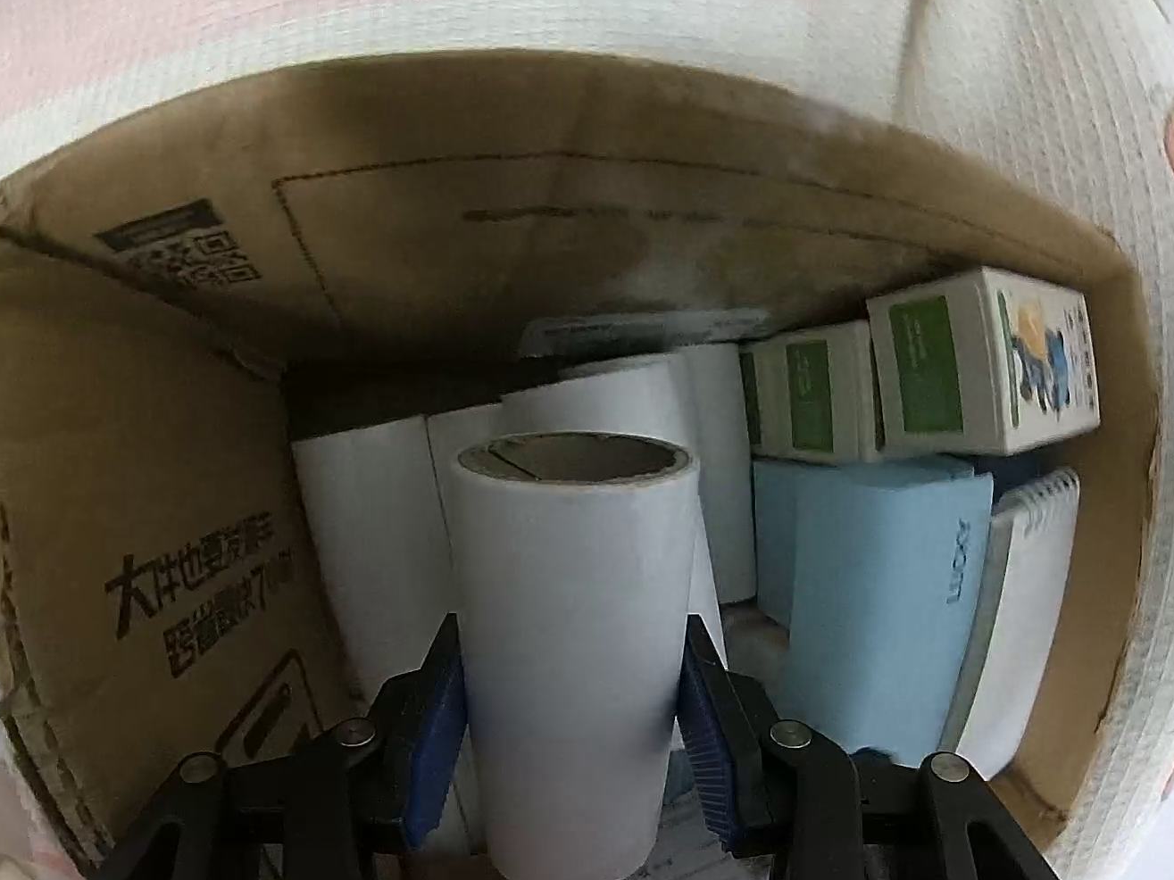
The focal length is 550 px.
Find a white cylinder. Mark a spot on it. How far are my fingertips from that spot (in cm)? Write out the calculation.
Where the fingertips would meet: pixel (583, 632), depth ≈ 13.1 cm
White cylinder: pixel (574, 534), depth ≈ 8.5 cm
Ahead = object depth - fingertip depth = 8.5 - 13.1 = -4.6 cm
Right of the fingertips ≈ -0.1 cm
Down from the fingertips ≈ -2.8 cm
Total distance = √(ahead² + right² + down²) = √((-4.6)² + (-0.1)² + (-2.8)²) = 5.4 cm
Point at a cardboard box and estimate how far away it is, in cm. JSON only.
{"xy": [986, 356], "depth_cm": 10.9}
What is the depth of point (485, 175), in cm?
8.5
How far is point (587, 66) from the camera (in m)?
0.060
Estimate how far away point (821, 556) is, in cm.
14.9
